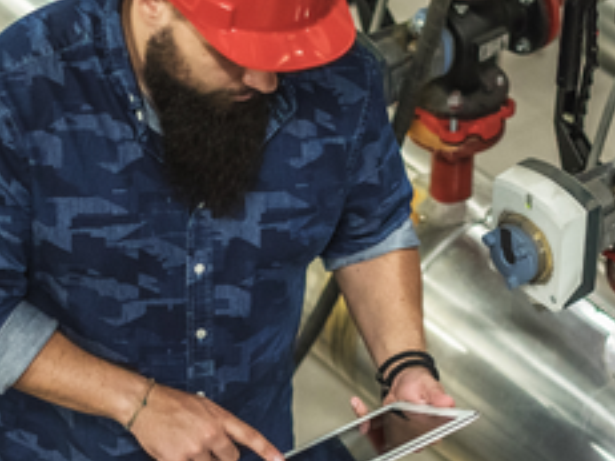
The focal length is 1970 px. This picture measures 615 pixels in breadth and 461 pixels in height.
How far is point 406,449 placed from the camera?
2.04m

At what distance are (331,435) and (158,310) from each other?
0.81 feet

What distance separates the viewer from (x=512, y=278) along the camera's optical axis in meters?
2.72

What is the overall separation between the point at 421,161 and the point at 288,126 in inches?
50.4

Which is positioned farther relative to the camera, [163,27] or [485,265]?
[485,265]

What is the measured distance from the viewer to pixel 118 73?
1.86 meters

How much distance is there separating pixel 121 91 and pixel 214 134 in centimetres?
10

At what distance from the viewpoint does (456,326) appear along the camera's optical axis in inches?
117

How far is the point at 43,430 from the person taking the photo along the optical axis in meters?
2.12

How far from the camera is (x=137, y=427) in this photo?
1.94 metres

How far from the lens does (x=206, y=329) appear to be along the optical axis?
203cm

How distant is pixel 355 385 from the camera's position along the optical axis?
10.4 feet

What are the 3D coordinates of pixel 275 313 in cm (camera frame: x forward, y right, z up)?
(209, -3, -9)

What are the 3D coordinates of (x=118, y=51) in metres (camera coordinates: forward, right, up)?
(1.86, -0.18, 0.17)

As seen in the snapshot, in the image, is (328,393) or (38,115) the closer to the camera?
(38,115)

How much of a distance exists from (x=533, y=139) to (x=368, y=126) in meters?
1.94

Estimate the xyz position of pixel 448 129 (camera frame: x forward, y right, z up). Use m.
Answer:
(2.96, 0.21, 0.15)

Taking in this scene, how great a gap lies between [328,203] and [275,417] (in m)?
0.33

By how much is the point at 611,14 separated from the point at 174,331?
1.91m

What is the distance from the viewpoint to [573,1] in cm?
259

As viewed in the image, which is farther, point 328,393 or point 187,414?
point 328,393
